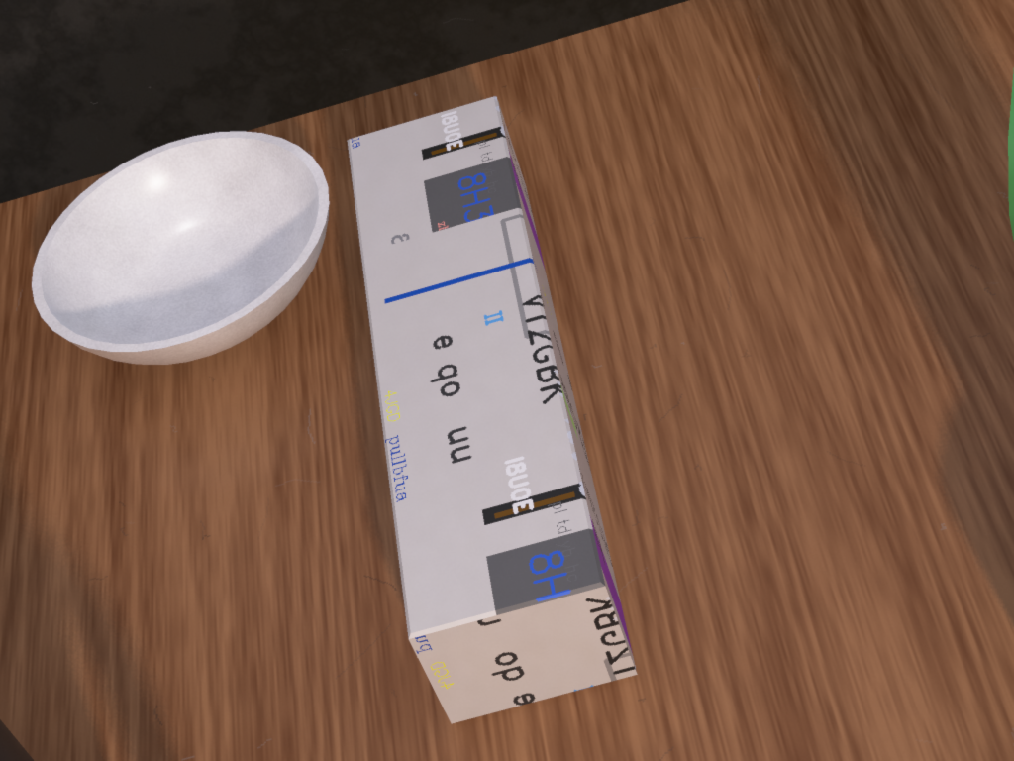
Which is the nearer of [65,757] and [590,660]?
[590,660]

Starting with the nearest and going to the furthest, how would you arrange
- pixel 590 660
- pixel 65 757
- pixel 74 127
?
pixel 590 660 < pixel 65 757 < pixel 74 127

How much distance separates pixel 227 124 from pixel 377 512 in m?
0.49

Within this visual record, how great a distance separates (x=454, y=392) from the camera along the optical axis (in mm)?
455

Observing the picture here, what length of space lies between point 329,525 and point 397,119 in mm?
164

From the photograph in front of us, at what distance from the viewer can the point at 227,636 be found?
18.47 inches

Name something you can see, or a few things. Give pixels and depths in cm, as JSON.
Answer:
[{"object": "box", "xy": [480, 422], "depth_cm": 44.6}]

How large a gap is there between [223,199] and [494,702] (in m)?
0.21

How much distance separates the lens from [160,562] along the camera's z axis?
492 mm

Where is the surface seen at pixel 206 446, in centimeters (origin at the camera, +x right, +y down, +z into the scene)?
(-8.4, 1.8, 51.7)

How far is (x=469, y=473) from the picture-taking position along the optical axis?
17.16 inches

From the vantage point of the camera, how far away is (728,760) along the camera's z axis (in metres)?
0.41

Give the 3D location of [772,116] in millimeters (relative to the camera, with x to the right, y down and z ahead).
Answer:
(79, -78, 551)

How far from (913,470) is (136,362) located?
0.22 m

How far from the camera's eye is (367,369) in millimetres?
522

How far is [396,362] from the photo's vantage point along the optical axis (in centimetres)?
46.7

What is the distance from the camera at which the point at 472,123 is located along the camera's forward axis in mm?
525

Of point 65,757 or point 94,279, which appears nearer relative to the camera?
point 65,757
